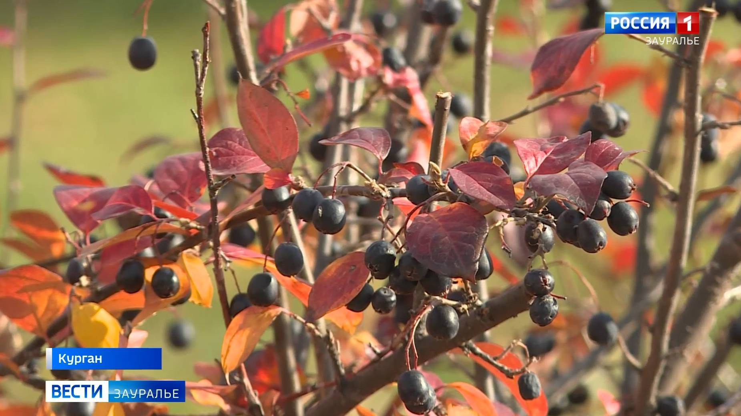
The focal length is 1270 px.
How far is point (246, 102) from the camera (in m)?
0.366
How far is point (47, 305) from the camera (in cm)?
41.7
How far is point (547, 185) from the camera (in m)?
0.328
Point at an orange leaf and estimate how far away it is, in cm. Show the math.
Pixel: (245, 335)
Endpoints: (221, 368), (268, 307)
Size in the image = sqrt((268 - 221)**2 + (368 - 307)**2) = 77 px
Real size ~ 2.3 cm
Depth = focal length * real size / size in the image = 1270 * 2.3 / 77 = 37.9 cm
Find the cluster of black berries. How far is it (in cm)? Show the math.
Pixel: (606, 121)
Endpoints: (579, 129), (629, 115)
Size in the image = sqrt((629 - 579)**2 + (129 - 115)**2) = 52 px
Real size ~ 1.7 cm
Depth = focal length * real size / size in the image = 1270 * 1.7 / 52 = 41.5 cm
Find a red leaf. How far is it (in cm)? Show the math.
Pixel: (268, 126)
Endpoints: (243, 82), (290, 169)
Size in the image = sqrt((290 - 243)**2 + (169 - 82)**2) = 99 px
Real size ~ 2.8 cm
Depth = focal length * real size / size in the image = 1270 * 2.8 / 99 = 35.9 cm
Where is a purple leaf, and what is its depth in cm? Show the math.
Pixel: (573, 184)
Endpoints: (528, 185), (601, 183)
Size in the image = sqrt((601 - 528)**2 + (185 - 183)**2) = 73 px
Real size ~ 1.9 cm
Depth = focal length * real size / size in the image = 1270 * 1.9 / 73 = 33.1 cm
